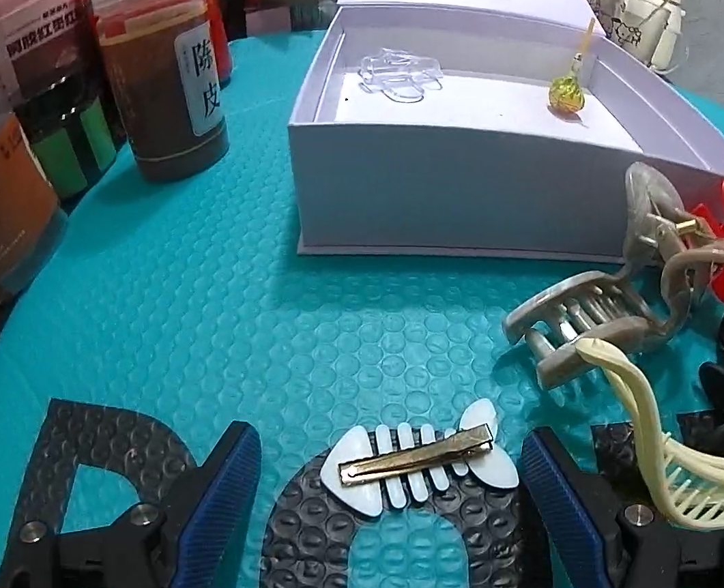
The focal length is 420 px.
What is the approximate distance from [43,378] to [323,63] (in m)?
0.201

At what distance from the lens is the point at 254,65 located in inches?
12.83

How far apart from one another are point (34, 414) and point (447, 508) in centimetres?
15.6

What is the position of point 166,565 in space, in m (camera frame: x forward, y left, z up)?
(0.060, 0.038, -0.050)

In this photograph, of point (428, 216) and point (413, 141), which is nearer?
point (413, 141)

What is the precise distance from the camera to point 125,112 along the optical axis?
180mm

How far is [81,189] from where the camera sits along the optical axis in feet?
0.720

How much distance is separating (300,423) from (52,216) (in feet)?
0.598

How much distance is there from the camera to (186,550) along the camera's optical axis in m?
0.064

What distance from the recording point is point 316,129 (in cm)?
13.0

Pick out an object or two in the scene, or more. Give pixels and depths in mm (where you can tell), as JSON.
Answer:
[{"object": "open white box", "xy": [458, 190], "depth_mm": 145}, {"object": "clear clip", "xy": [400, 74]}, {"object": "green lollipop", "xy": [567, 91], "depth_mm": 244}, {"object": "white fishbone hair clip", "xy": [420, 464], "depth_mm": 111}]

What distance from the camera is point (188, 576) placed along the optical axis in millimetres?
61

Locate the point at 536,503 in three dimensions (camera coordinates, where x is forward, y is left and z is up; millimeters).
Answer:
(95, -47, -56)

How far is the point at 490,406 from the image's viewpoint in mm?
123

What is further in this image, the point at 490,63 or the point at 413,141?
the point at 490,63

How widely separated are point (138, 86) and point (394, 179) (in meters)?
0.139

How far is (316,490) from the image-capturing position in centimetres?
11.0

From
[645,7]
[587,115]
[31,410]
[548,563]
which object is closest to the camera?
[548,563]
